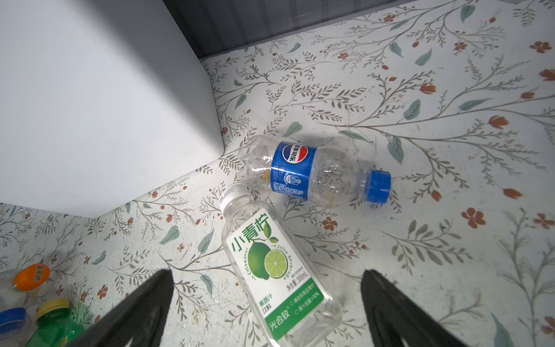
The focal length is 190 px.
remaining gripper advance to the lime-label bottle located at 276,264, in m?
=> 0.06m
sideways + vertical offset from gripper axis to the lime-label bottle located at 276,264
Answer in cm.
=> 1cm to the right; 7cm down
